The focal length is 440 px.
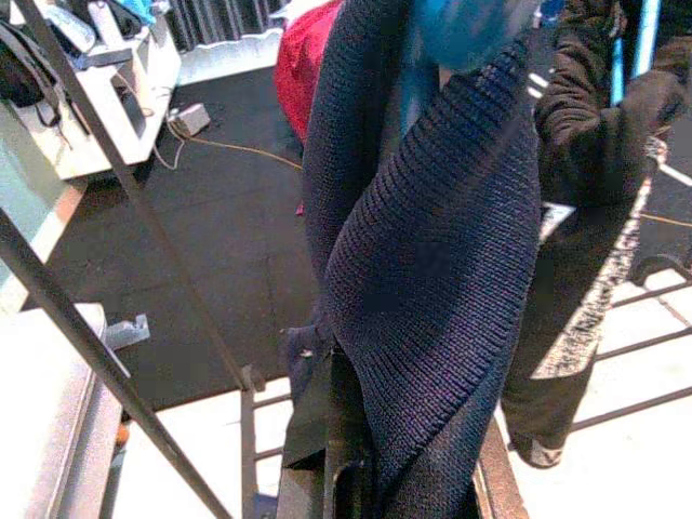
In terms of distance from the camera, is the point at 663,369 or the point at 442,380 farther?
the point at 663,369

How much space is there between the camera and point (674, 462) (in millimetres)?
778

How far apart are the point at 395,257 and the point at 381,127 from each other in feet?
0.079

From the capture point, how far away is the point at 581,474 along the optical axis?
784 mm

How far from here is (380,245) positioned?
0.201ft

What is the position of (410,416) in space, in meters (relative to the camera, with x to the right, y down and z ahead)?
(0.009, 0.022, 0.062)

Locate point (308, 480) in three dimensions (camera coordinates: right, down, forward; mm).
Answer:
(-6, 33, 65)

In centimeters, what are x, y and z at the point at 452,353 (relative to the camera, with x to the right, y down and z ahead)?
(1.4, 1.3, 6.1)

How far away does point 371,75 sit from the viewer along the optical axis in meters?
0.068

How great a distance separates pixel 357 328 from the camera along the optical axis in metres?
0.067

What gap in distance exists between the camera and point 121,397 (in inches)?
17.81

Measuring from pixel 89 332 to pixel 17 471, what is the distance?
0.346 m

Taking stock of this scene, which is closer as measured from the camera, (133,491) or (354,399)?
(354,399)

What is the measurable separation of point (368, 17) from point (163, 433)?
0.544 meters

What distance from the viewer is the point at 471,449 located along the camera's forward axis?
63 mm

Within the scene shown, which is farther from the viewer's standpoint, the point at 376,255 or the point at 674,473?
the point at 674,473

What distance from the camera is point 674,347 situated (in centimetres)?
92.6

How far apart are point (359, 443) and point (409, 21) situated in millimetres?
63

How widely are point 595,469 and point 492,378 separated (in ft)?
2.999

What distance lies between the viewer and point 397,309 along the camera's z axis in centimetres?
6.3

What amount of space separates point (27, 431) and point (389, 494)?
767mm
